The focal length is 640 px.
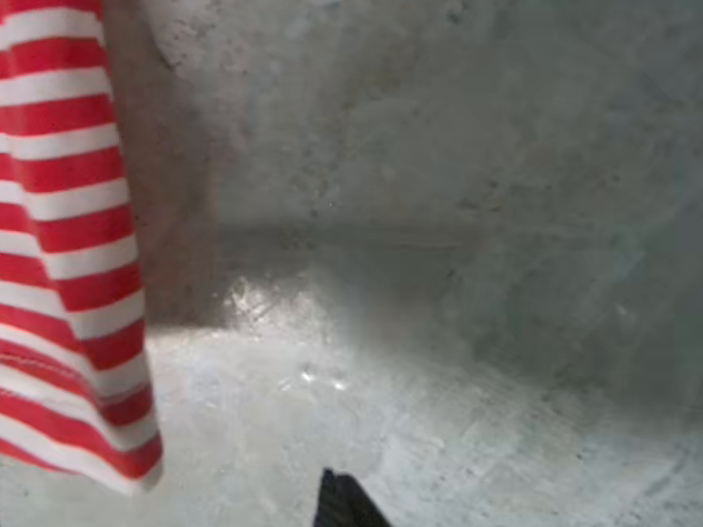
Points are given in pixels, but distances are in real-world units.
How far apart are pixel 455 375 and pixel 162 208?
6.0 centimetres

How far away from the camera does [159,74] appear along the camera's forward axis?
0.113 meters

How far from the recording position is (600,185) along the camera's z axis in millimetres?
116

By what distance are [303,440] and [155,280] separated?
0.042m

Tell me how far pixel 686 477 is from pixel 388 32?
8.4cm

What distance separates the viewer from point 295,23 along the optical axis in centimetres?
10.8

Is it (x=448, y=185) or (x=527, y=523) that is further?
(x=527, y=523)

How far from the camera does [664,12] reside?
0.346ft

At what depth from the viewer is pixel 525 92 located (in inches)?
4.37

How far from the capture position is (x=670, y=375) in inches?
5.00

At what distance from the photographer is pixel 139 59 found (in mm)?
112

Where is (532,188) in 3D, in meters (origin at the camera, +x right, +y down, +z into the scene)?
(0.027, -0.012, 0.117)

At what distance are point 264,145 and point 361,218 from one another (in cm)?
2.1

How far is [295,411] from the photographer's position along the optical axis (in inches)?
5.40

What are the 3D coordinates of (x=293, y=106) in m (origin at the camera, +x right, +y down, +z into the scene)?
(-0.010, -0.026, 0.114)

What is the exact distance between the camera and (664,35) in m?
0.107

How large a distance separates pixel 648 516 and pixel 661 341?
0.100 feet

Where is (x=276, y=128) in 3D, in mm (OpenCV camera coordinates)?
(-13, -23, 115)

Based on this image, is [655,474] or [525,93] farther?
[655,474]

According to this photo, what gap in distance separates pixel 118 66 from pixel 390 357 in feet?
0.235
